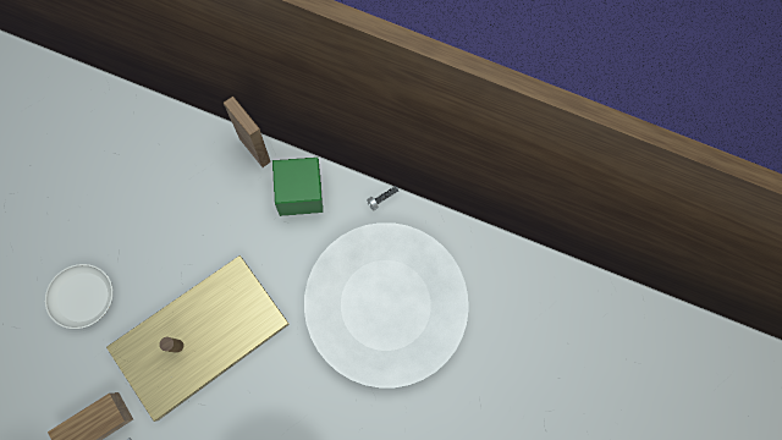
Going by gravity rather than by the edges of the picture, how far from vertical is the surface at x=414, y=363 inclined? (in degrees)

61

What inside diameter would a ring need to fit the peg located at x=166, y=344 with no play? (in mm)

13

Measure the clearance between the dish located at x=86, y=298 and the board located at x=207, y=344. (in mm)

28

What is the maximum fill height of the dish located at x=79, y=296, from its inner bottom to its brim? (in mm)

8

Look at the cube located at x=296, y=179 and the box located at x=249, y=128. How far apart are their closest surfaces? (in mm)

17

